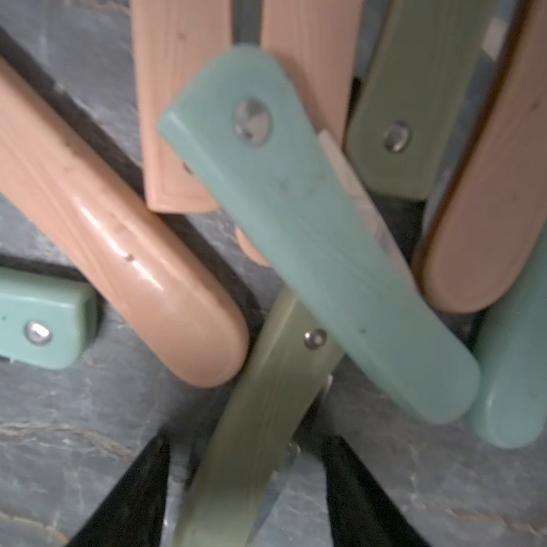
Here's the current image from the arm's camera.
Pointing the fingers straight at the olive-green knife at (257, 426) calls for a shift of 0.1 cm to the right and 1.8 cm up.
